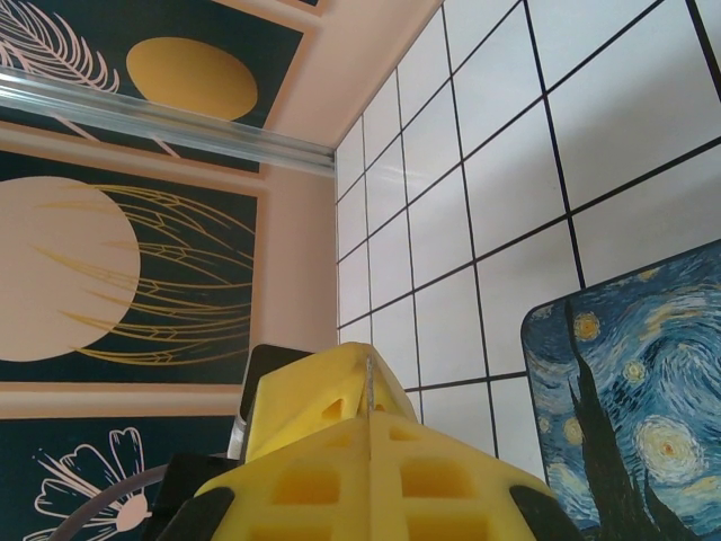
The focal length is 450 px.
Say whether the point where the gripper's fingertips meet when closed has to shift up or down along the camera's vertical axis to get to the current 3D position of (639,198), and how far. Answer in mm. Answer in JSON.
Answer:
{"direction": "up", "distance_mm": 79}

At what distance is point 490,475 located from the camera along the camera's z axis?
0.07 meters

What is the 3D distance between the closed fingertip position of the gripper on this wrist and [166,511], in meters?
0.09

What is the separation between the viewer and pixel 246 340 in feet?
2.19

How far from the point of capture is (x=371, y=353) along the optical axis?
4.68 inches

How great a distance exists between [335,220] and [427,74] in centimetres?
28.2

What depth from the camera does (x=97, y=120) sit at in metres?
0.66

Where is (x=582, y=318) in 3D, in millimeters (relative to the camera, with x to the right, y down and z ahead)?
(100, 19, 198)

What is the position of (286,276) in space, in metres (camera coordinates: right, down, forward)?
(-0.119, 0.002, 0.724)

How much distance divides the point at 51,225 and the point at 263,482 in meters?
0.68

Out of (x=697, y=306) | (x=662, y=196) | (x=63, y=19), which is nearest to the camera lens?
(x=697, y=306)

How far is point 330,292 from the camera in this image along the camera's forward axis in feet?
2.26

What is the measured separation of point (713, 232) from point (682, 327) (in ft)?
0.31

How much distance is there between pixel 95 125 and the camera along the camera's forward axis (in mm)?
661

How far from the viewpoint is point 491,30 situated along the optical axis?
15.73 inches

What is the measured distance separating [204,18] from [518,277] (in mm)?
487

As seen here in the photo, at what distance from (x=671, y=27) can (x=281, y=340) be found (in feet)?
1.92

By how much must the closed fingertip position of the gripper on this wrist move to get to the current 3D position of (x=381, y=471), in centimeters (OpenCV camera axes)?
(0.1, -0.4, -2.6)

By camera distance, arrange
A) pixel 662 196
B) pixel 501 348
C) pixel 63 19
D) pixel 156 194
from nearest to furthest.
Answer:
pixel 662 196 → pixel 501 348 → pixel 63 19 → pixel 156 194

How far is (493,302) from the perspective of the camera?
360 mm

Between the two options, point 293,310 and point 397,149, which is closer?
point 397,149

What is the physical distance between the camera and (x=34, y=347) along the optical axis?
1.820ft

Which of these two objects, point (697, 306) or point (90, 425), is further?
point (90, 425)

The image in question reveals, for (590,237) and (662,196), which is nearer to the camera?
(662,196)

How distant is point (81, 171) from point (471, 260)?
1.886 feet

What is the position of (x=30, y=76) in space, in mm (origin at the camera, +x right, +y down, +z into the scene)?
(-460, -278, 615)

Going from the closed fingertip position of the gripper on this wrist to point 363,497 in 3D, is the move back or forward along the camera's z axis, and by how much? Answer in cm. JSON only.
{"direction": "back", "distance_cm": 3.2}
